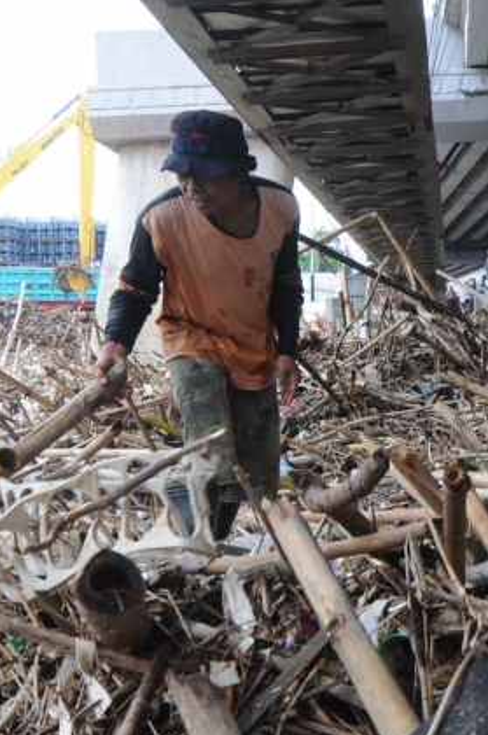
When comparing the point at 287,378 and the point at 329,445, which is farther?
the point at 329,445

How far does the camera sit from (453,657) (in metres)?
2.33

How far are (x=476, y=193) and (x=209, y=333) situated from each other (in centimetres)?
2069

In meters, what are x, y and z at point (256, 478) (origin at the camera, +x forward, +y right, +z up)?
(4.62, 0.07, -0.56)

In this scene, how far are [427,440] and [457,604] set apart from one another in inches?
129

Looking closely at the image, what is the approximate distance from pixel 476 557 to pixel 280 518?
2.00 ft

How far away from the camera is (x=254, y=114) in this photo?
11.0 meters

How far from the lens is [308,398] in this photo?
6.85 meters

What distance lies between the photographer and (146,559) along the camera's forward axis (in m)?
2.92

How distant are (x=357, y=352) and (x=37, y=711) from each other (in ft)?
14.7

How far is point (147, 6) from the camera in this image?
8051 millimetres

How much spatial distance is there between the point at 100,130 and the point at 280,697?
1235 cm

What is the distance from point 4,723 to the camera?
2.65 meters

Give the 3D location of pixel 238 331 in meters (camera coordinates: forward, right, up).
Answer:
(4.40, -0.02, 0.18)

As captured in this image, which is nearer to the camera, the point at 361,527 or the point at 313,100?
the point at 361,527

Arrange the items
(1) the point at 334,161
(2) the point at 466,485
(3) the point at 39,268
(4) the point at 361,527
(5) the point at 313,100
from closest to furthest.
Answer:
(2) the point at 466,485, (4) the point at 361,527, (5) the point at 313,100, (1) the point at 334,161, (3) the point at 39,268

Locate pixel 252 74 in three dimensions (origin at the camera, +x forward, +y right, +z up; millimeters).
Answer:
(9956, 100, 3254)

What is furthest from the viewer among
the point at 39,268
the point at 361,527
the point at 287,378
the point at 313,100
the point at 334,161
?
the point at 39,268

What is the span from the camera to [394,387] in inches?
283

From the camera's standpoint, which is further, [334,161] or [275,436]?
[334,161]

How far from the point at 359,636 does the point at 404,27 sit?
7.49 metres

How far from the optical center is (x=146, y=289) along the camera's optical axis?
429 centimetres

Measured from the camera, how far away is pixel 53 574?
247cm
